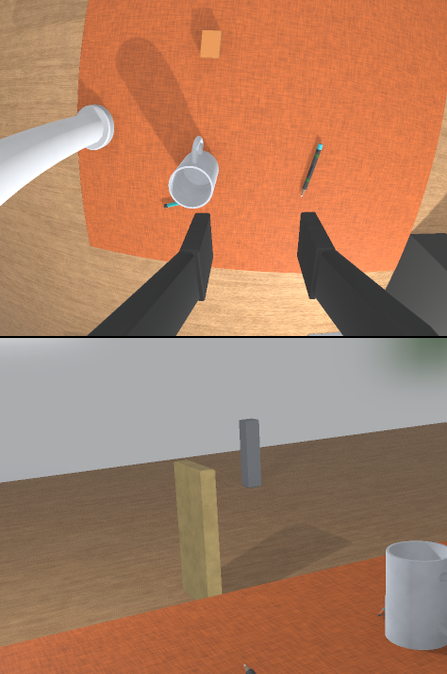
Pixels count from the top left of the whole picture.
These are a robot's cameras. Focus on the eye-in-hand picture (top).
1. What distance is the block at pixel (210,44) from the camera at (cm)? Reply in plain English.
It's about 41.1 cm away.
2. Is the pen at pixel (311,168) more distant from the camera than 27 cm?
yes
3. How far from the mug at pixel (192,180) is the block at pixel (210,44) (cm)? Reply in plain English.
~25.6 cm
